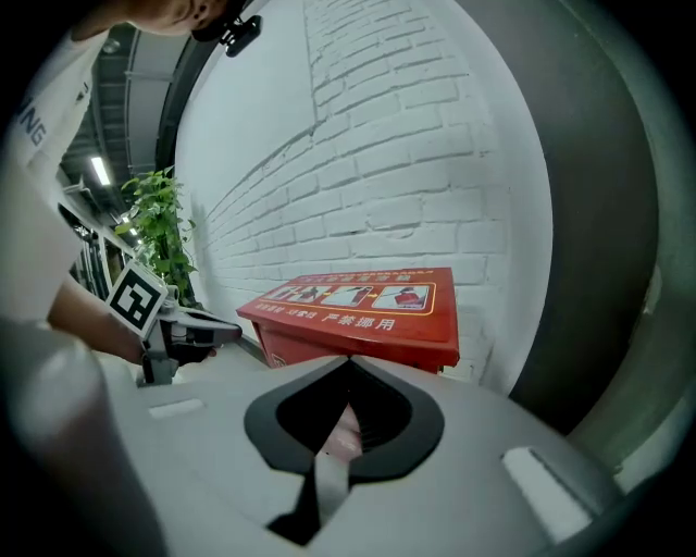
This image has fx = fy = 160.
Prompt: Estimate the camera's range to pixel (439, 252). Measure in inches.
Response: 11.9 inches

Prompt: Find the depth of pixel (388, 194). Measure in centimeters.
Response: 31.9 centimeters

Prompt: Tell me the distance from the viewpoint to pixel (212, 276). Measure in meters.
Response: 1.138 meters

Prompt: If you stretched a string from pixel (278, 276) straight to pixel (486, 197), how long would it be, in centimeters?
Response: 65.0 centimeters

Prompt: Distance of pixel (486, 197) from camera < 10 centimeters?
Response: no

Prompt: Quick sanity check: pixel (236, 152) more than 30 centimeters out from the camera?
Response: yes

